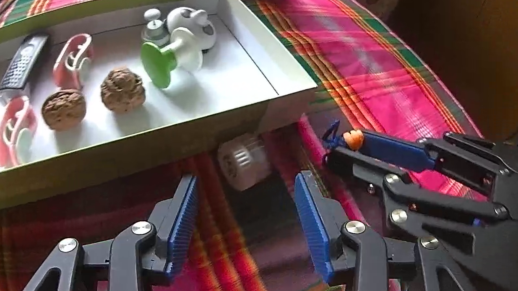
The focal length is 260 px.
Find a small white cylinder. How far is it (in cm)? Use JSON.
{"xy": [243, 162], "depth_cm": 12.1}
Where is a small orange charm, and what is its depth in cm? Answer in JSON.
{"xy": [355, 139], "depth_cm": 15.2}
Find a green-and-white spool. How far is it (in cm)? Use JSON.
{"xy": [168, 56], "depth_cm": 15.8}
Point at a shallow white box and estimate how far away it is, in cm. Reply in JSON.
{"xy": [292, 100], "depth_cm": 14.9}
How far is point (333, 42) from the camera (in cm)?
26.5
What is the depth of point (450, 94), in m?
0.272
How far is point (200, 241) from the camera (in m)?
0.115
